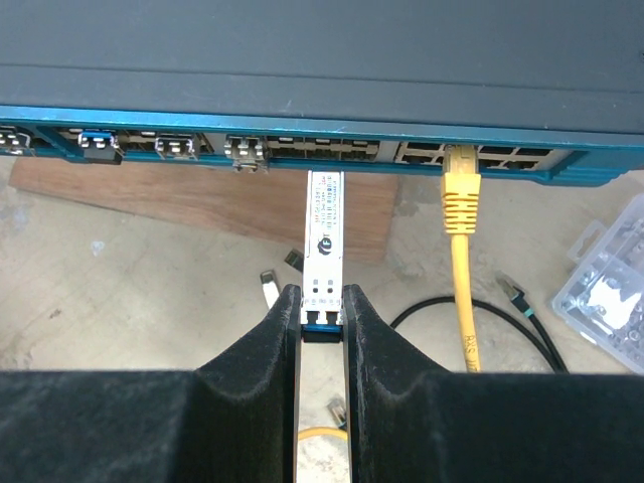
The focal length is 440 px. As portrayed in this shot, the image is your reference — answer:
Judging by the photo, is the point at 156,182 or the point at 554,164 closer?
the point at 554,164

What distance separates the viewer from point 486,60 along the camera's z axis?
15.5 cm

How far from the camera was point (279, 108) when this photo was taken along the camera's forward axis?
0.153 metres

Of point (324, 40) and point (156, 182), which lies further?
point (156, 182)

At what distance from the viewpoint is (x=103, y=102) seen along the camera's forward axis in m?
0.155

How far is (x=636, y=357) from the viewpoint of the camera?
36.0 cm

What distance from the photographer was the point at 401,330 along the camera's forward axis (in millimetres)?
426

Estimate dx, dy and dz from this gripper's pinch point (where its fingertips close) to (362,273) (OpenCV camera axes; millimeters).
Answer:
(41, 4, 292)

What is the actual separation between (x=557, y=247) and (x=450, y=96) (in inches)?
12.77

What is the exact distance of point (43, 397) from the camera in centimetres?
3.4

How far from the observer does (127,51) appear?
0.158 m

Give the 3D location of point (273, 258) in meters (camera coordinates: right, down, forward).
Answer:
(-0.051, 0.017, 0.456)

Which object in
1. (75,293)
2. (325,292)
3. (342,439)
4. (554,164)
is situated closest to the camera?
(325,292)

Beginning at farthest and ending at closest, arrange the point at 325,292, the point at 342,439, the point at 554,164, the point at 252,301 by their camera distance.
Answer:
the point at 252,301
the point at 342,439
the point at 554,164
the point at 325,292

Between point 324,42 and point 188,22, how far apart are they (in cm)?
5.0

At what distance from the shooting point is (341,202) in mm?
151

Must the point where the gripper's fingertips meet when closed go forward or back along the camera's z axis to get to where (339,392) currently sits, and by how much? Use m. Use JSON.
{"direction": "forward", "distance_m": 0.277}

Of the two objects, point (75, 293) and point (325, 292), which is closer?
point (325, 292)

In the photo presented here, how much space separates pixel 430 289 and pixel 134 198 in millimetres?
329

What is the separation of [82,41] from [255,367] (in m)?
0.144

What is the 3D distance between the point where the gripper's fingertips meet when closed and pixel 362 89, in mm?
83

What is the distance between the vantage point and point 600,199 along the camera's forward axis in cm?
41.6

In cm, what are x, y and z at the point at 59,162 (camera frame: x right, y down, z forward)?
(-30.0, -9.0, 50.1)

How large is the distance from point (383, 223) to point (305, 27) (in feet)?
0.944

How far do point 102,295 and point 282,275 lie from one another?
204mm

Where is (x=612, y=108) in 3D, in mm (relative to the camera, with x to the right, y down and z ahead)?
(101, -46, 150)

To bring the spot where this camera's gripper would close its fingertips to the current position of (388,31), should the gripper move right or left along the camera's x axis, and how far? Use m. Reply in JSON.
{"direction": "right", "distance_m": 0.024}
